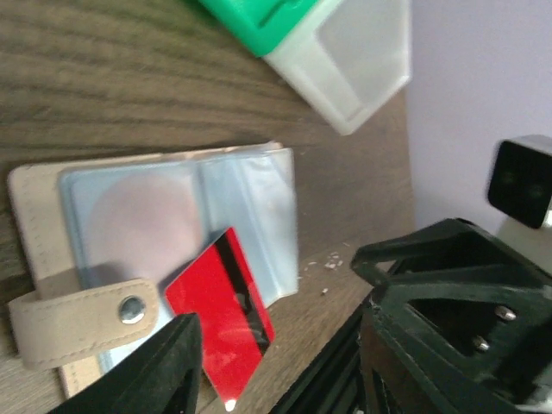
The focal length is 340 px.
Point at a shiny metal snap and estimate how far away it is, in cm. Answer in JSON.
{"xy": [133, 306], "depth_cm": 12.2}
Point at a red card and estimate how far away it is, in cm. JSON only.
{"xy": [216, 288], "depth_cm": 17.2}
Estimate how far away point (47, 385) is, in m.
0.115
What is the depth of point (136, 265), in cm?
13.8
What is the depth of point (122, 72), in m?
0.144
